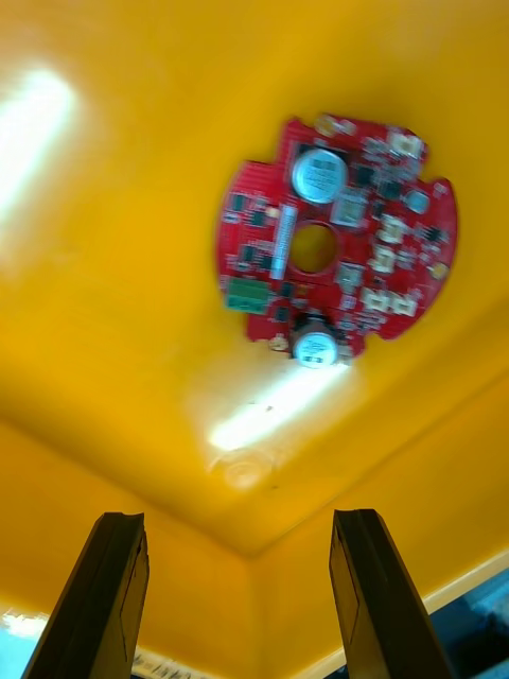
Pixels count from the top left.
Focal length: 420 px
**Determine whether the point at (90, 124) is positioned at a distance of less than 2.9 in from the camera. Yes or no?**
No.

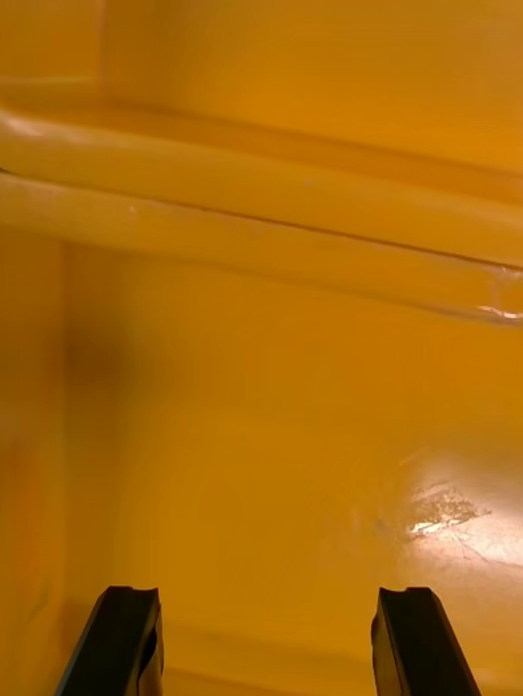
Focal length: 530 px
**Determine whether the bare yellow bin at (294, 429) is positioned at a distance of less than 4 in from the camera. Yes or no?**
No.

